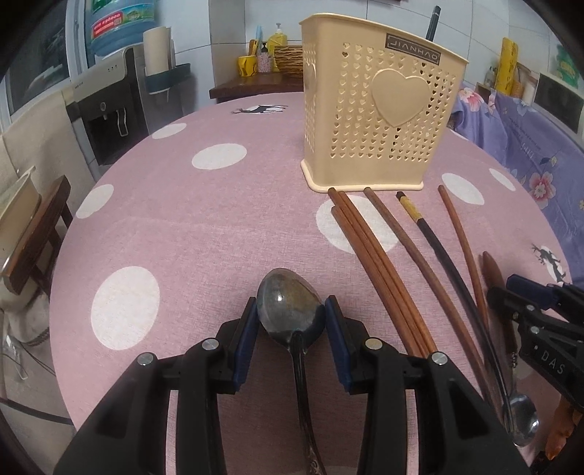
Compute the depth of point (325, 432) in camera coordinates. I need it in centimetres. No need to be exact. Leave out the unit.
8
Give the pixel coordinates of a dark metal spoon. If something is missing from the image, reply "NOT_FOUND".
(290, 305)
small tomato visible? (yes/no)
no
Point to a cream utensil holder. If something is missing from the image, reply "NOT_FOUND".
(380, 121)
